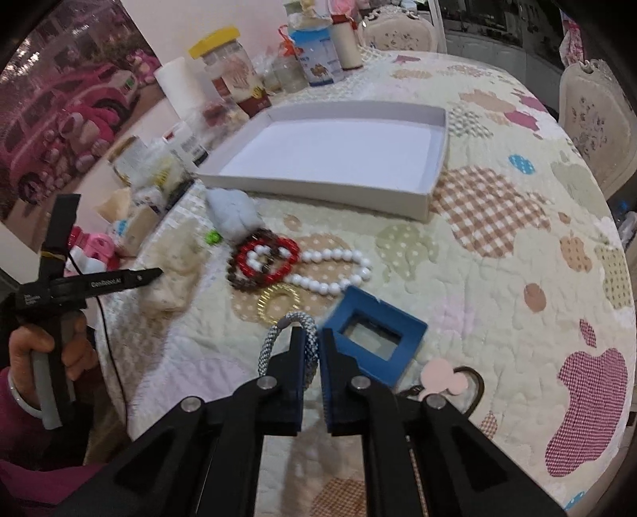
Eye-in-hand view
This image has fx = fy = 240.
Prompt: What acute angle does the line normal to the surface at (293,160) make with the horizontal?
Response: About 89°.

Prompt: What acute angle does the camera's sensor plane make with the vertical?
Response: About 53°.

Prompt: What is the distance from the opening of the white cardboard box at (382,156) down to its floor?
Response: About 3.1 cm.

